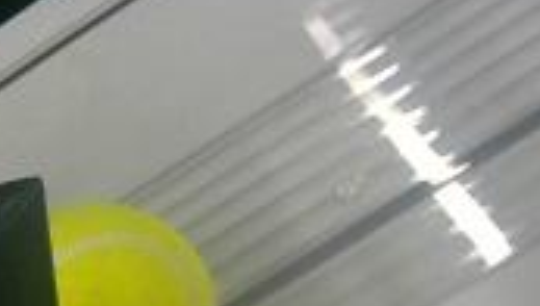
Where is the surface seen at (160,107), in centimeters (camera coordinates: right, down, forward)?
(-4.1, -1.7, 26.0)

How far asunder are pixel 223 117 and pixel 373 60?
0.189ft

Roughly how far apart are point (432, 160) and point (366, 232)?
89 mm

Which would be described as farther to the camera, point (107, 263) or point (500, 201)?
point (500, 201)

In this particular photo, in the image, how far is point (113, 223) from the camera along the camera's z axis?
17.6cm

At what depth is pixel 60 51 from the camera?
199 millimetres

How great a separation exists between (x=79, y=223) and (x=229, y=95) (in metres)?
0.098

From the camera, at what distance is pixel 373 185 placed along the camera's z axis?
8.73 inches

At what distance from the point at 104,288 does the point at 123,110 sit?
0.093 meters

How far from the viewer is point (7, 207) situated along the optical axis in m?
0.088

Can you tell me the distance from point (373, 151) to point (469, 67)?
0.142 feet

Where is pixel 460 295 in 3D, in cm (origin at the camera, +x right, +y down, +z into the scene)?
(5.6, 4.2, 19.8)

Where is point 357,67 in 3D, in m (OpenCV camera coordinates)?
(0.031, -0.030, 0.247)

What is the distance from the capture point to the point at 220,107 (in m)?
0.257

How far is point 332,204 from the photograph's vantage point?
0.222m

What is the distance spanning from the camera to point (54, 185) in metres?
0.246

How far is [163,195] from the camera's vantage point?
0.245m

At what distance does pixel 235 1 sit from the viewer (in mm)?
247

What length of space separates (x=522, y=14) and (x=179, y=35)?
0.117 metres
